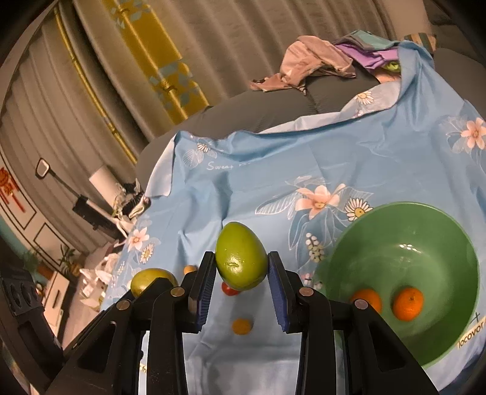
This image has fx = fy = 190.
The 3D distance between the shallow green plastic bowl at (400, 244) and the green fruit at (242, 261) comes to 254 mm.
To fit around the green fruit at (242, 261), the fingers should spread 31 mm.
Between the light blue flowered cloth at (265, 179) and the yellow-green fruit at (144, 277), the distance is 408 mm.
